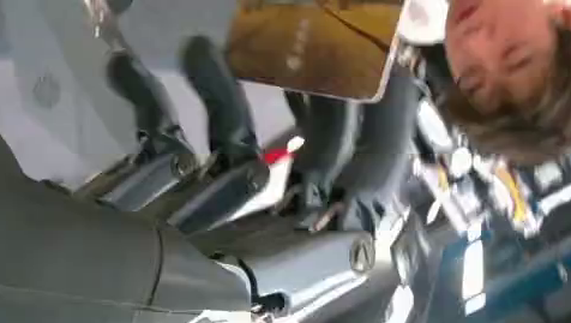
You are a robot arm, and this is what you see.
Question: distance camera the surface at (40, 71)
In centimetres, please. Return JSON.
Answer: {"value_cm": 142.7}

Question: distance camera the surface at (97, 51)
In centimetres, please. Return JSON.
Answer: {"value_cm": 149.3}

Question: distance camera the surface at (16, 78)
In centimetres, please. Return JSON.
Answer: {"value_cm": 147.4}

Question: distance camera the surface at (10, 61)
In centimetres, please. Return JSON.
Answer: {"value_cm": 147.6}

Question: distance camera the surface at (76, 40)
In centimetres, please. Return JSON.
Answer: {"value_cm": 146.3}

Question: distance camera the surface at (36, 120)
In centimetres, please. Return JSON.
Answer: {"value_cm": 144.9}

